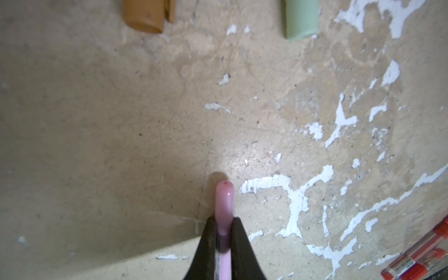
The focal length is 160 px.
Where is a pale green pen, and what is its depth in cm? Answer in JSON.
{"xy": [302, 10], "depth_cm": 6.6}
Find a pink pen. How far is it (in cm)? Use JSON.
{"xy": [224, 187], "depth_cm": 8.2}
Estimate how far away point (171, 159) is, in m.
0.078
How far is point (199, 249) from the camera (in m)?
0.069
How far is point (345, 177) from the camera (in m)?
0.118
